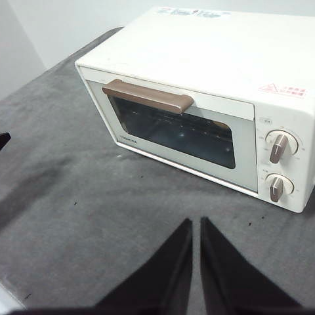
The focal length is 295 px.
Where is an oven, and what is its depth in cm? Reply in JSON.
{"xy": [229, 92], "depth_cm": 32.8}
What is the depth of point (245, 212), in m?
0.454
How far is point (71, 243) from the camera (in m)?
0.467
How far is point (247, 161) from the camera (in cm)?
39.0
